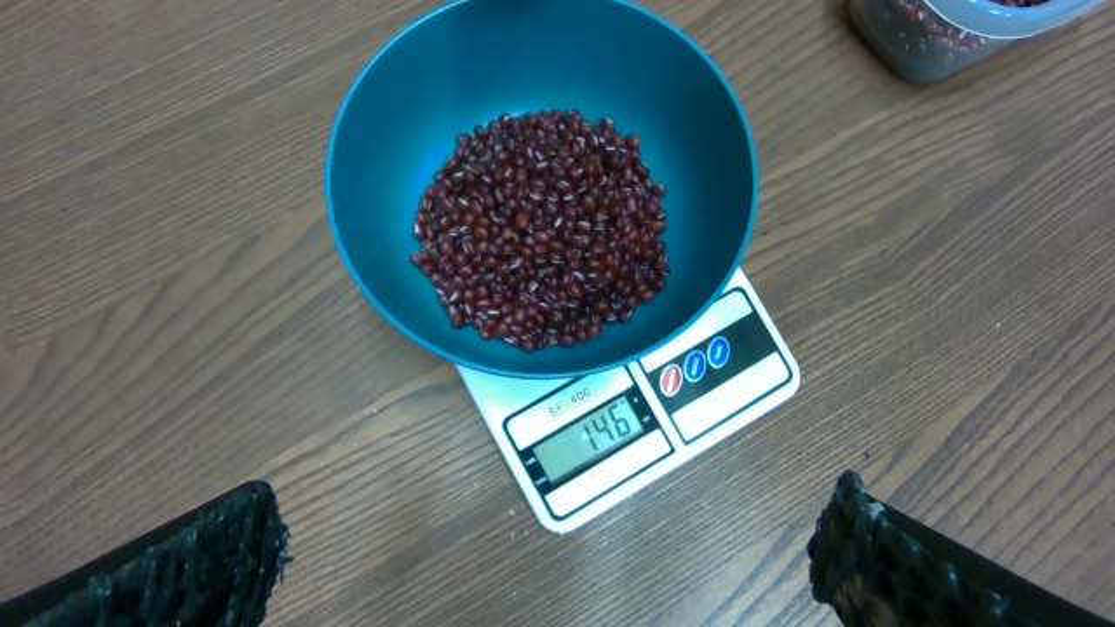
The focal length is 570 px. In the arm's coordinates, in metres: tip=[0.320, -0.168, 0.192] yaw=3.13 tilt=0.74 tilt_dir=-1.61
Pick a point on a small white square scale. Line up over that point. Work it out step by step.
Small white square scale: at (600, 427)
Going straight down, the gripper lands at: (545, 491)
Gap right in the image: about 0.027 m
Gap up in the image: about 0.030 m
Image right, in the arm's axes = (cos(yaw), sin(yaw)) = (cos(3.13), sin(3.13)) = (-1.000, 0.012)
Image up, in the arm's axes = (-sin(yaw), cos(yaw)) = (-0.012, -1.000)
Move = gap right * image right + gap up * image up = 0.027 * (-1.000, 0.012) + 0.030 * (-0.012, -1.000) = (-0.027, -0.030) m
New position = tip + move = (0.320, -0.168) + (-0.027, -0.030) = (0.293, -0.198) m
Distance to move = sqrt((-0.027)^2 + (-0.030)^2) = 0.040 m
Lined up before moving (within 0.02 m)? 0.040 >= 0.02, so no
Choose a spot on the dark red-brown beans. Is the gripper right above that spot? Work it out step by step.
Dark red-brown beans: at (544, 220)
Going straight down, the gripper lands at: (545, 491)
Gap right in the image: about -0.002 m
Gap up in the image: about 0.118 m
Image right, in the arm's axes = (cos(yaw), sin(yaw)) = (cos(3.13), sin(3.13)) = (-1.000, 0.012)
Image up, in the arm's axes = (-sin(yaw), cos(yaw)) = (-0.012, -1.000)
Move = gap right * image right + gap up * image up = -0.002 * (-1.000, 0.012) + 0.118 * (-0.012, -1.000) = (0.001, -0.118) m
New position = tip + move = (0.320, -0.168) + (0.001, -0.118) = (0.321, -0.286) m
Distance to move = sqrt(0.001^2 + (-0.118)^2) = 0.118 m
Lined up (within 0.02 m)? 0.118 >= 0.02, so no
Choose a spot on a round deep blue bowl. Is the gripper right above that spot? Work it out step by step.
Round deep blue bowl: at (377, 157)
Going straight down, the gripper lands at: (545, 491)
Gap right in the image: about -0.077 m
Gap up in the image: about 0.139 m
Image right, in the arm's axes = (cos(yaw), sin(yaw)) = (cos(3.13), sin(3.13)) = (-1.000, 0.012)
Image up, in the arm's axes = (-sin(yaw), cos(yaw)) = (-0.012, -1.000)
Move = gap right * image right + gap up * image up = -0.077 * (-1.000, 0.012) + 0.139 * (-0.012, -1.000) = (0.075, -0.140) m
New position = tip + move = (0.320, -0.168) + (0.075, -0.140) = (0.395, -0.308) m
Distance to move = sqrt(0.075^2 + (-0.140)^2) = 0.159 m
Lined up (within 0.02 m)? 0.159 >= 0.02, so no
